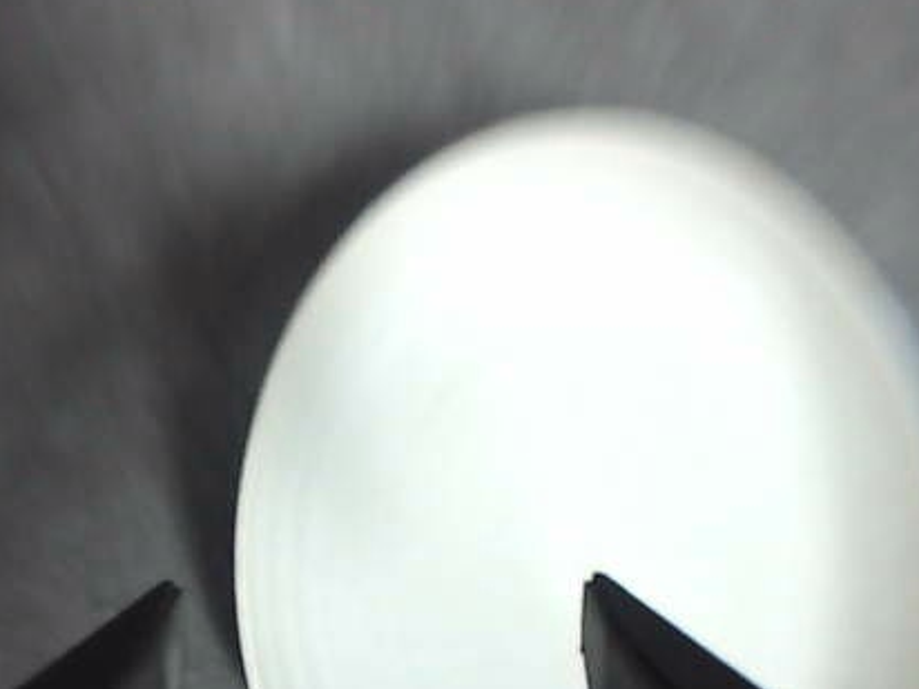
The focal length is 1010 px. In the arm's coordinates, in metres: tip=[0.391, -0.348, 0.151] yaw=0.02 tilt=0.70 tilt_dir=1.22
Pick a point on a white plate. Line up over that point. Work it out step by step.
White plate: pixel (618, 476)
Spot straight below the gripper: (263, 631)
Error right in the image ~ 0.097 m
Error up in the image ~ 0.040 m
Image right, in the arm's axes = (cos(yaw), sin(yaw)) = (cos(0.02), sin(0.02)) = (1.000, 0.020)
Image up, in the arm's axes = (-sin(yaw), cos(yaw)) = (-0.020, 1.000)
Move = error right * image right + error up * image up = 0.097 * (1.000, 0.020) + 0.040 * (-0.020, 1.000) = (0.096, 0.042) m
Target = tip + move = (0.391, -0.348) + (0.096, 0.042) = (0.487, -0.306) m
Distance to move = sqrt(0.096**2 + 0.042**2) = 0.105 m
Lined up before moving (within 0.02 m)? 0.105 >= 0.02, so no
